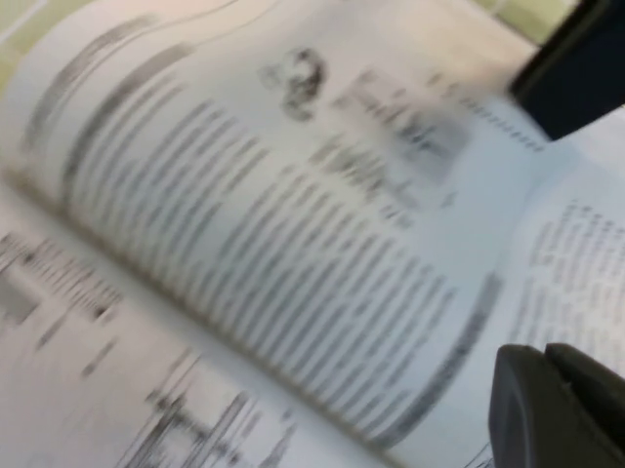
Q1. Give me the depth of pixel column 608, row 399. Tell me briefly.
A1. Maybe 0.087 meters.

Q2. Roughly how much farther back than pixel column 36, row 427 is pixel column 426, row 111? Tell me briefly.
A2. 0.050 meters.

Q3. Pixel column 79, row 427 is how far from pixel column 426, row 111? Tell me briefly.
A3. Somewhere around 0.171 meters.

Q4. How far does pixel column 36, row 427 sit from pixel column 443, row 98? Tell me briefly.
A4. 0.191 meters or so.

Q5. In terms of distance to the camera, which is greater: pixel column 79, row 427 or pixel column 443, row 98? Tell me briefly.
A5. Pixel column 443, row 98, it's more distant.

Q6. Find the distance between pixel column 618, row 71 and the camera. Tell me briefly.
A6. 0.194 meters from the camera.

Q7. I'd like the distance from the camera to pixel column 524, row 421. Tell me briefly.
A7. Somewhere near 0.081 meters.

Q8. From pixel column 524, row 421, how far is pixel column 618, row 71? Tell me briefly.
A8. They're about 0.156 meters apart.

